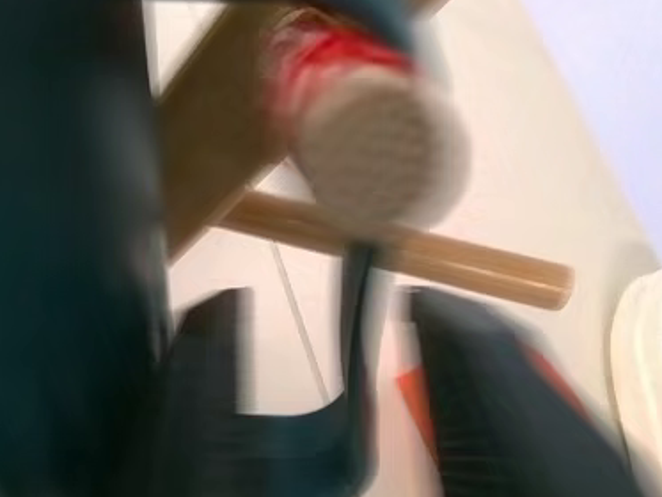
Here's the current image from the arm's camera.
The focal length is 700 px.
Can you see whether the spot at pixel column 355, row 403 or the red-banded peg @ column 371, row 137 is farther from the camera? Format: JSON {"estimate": "spot at pixel column 355, row 403"}
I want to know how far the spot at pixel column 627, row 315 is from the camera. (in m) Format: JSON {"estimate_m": 0.413}
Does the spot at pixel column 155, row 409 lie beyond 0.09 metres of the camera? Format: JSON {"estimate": false}
